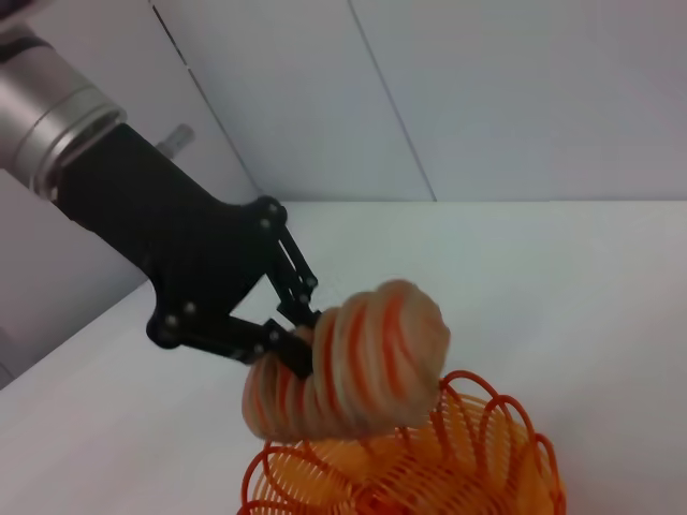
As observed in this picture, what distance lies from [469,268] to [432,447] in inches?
8.18

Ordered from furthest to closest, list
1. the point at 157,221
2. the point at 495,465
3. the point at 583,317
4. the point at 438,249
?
the point at 438,249 > the point at 583,317 > the point at 495,465 > the point at 157,221

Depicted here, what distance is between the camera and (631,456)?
315 mm

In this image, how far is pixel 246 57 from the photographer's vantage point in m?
0.79

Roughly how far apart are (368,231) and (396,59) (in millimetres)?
188

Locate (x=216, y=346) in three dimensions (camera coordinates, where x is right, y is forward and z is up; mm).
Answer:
(-55, 267, -36)

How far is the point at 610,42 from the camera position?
17.20 inches

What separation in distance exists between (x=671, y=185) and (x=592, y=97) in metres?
0.09

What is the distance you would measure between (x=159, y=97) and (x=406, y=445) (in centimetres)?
73.0

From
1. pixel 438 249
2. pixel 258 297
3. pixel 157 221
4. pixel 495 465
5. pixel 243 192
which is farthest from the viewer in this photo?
pixel 243 192

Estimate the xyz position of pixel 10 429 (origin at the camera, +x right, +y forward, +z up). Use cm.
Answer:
(-36.3, 69.9, -18.2)

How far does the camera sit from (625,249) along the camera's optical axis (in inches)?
18.04

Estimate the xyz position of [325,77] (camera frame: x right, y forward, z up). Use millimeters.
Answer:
(-26, 696, 194)

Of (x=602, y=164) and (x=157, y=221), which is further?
(x=602, y=164)

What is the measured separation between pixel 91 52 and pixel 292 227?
0.37 m

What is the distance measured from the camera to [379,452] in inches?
14.80

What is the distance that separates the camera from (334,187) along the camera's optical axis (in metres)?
0.83

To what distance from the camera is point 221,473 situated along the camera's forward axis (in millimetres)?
457

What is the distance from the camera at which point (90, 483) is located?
528mm

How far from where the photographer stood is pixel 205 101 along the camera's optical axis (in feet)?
3.18

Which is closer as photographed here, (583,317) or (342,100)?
(583,317)

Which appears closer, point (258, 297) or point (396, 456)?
point (396, 456)

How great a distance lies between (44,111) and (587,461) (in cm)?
29.5
